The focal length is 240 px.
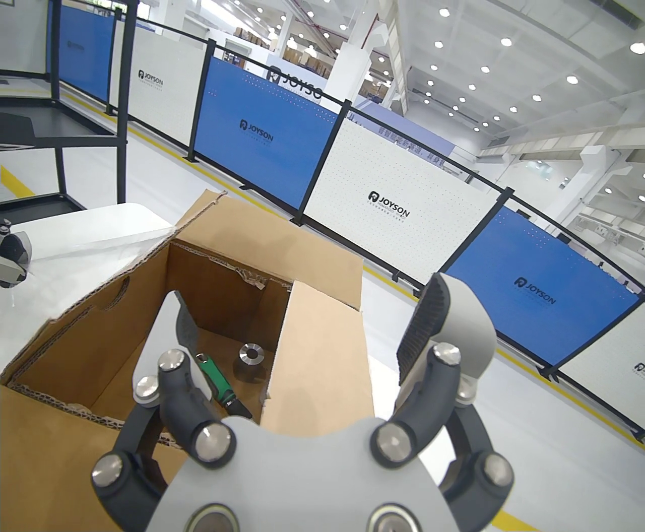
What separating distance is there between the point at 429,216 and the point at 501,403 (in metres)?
1.55

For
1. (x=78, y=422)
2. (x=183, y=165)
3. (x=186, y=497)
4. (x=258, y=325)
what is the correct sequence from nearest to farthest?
1. (x=186, y=497)
2. (x=78, y=422)
3. (x=258, y=325)
4. (x=183, y=165)

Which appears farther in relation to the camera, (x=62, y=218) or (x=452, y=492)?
(x=62, y=218)

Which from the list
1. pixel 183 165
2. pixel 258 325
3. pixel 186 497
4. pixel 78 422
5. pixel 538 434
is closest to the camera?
pixel 186 497

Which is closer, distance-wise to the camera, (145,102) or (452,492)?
(452,492)

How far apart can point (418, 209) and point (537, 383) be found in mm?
1937

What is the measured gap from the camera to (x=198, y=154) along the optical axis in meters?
2.73

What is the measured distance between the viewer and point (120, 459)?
63mm

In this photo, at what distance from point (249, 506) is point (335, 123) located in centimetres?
247.9

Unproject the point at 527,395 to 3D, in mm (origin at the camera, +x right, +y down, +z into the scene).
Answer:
(1757, 1047, 1888)

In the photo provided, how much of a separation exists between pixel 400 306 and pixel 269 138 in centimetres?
204.9

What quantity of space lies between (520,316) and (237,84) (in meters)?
3.51

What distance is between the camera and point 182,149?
2.74 meters

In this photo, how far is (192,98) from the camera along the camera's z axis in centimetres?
244.9

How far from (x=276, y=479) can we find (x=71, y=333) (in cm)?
26.5

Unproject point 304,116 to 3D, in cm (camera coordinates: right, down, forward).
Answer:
(-9.4, -140.0, 219.3)

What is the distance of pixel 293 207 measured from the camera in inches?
102.54

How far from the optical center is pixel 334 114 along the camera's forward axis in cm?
210.7

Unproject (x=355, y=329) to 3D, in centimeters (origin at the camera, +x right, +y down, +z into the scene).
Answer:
(5.6, 9.0, 34.4)

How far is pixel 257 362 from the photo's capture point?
1.178ft

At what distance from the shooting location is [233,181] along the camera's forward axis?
270.1 centimetres

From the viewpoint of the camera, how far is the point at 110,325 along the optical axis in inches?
10.45

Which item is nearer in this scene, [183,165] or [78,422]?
[78,422]
